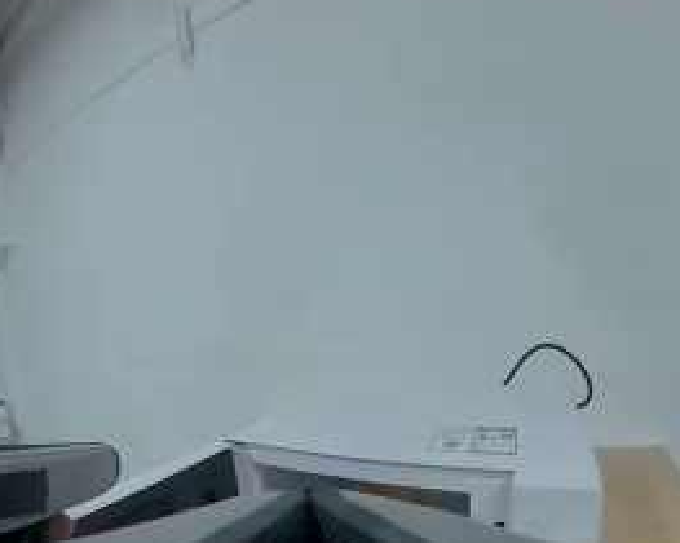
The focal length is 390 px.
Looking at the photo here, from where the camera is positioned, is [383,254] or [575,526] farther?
[383,254]

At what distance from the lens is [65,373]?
1.52 m

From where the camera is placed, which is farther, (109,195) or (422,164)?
(109,195)

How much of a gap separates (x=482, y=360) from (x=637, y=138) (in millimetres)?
591

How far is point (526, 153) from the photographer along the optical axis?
31.44 inches

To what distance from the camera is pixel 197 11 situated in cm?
117.8

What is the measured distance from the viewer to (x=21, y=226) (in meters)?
1.70

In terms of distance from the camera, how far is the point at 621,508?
1.707 ft

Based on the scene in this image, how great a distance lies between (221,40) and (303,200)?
642 mm

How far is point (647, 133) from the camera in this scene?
2.271 feet

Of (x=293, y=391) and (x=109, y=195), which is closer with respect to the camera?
(x=293, y=391)

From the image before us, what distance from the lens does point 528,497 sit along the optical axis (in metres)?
0.29

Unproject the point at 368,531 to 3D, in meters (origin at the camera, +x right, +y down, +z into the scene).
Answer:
(0.007, 0.061, 0.081)

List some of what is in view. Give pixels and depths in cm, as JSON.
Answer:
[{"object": "microwave", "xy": [396, 464], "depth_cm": 37.5}]

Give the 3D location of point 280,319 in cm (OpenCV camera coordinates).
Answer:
(-16.2, 13.1, 104.9)

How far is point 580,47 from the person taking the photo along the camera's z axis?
739mm

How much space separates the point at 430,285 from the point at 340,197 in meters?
0.31

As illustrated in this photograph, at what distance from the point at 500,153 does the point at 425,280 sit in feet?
1.09
